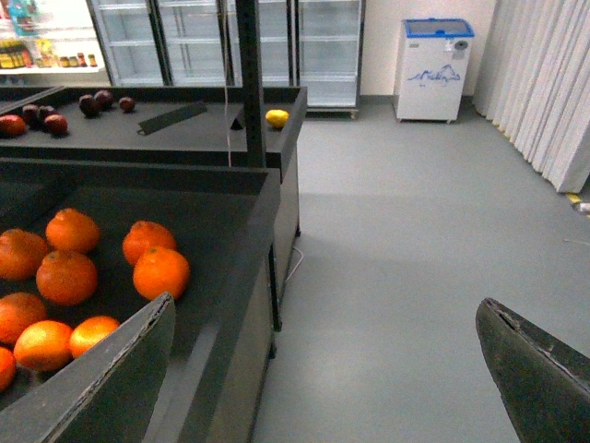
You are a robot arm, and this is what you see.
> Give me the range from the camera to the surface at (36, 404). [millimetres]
62 mm
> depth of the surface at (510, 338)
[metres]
0.085 m
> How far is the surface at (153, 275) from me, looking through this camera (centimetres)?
62.2 cm
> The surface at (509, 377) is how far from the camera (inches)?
3.4 in
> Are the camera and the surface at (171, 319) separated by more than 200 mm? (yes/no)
no
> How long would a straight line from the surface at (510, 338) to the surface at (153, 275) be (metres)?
0.613 m
